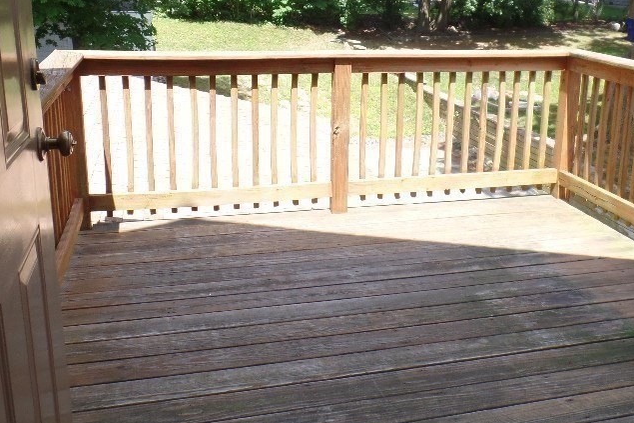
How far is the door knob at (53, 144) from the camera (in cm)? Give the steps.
Edges: (36, 144), (75, 144)
Real size ≈ 7.9 cm
Apparent size = 75 - 36 = 39 px
Focal length ≈ 680 px
Distance from the camera = focal length · real size / apparent size = 680 · 7.9 / 39 = 137.7 cm
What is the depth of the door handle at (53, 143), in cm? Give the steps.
Edges: (36, 144), (75, 144)
Real size ≈ 7.9 cm
Apparent size = 75 - 36 = 39 px
Distance from the camera = focal length · real size / apparent size = 680 · 7.9 / 39 = 137.7 cm
